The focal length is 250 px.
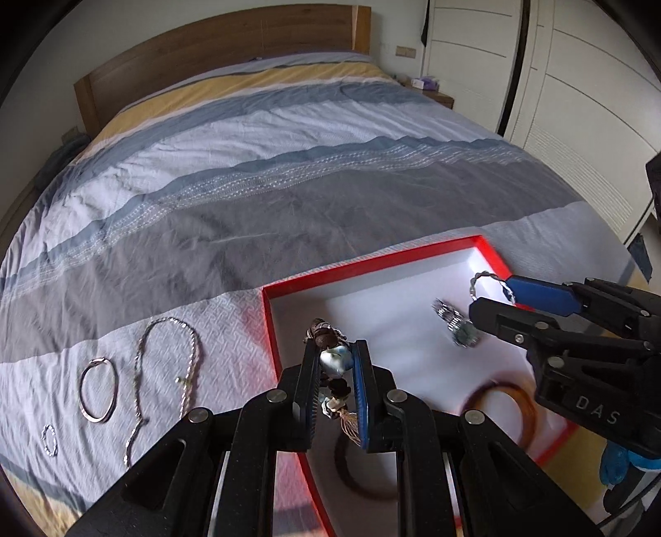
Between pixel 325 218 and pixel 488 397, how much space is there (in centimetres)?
24.0

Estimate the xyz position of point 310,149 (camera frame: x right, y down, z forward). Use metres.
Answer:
(-0.043, -0.223, 0.391)

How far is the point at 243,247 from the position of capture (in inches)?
9.73

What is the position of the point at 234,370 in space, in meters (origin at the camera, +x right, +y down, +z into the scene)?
(-0.079, 0.069, 0.177)

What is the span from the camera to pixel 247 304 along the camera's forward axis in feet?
0.691

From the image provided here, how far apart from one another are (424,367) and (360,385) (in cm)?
11.8

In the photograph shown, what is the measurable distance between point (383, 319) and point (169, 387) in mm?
191

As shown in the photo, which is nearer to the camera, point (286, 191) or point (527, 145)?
point (286, 191)

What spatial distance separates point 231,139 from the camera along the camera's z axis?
438mm

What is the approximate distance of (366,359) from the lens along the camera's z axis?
0.332 ft

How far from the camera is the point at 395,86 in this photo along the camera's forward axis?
840mm

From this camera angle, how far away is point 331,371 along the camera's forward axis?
10.6 cm

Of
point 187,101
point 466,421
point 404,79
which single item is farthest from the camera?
point 404,79

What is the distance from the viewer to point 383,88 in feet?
2.586

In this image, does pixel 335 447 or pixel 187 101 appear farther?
pixel 187 101

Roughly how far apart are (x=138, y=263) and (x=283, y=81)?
1.019 m

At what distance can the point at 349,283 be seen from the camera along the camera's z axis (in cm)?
20.9
